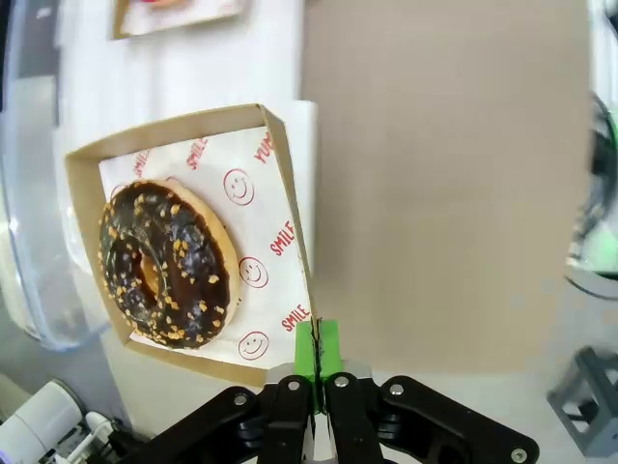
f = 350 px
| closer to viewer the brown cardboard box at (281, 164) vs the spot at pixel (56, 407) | the brown cardboard box at (281, 164) |
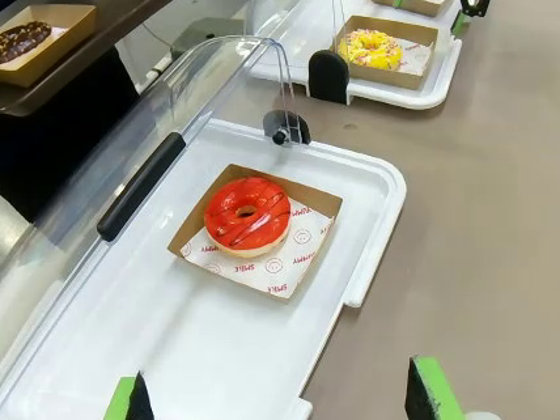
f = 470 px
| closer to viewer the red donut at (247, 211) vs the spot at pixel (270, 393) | the spot at pixel (270, 393) |
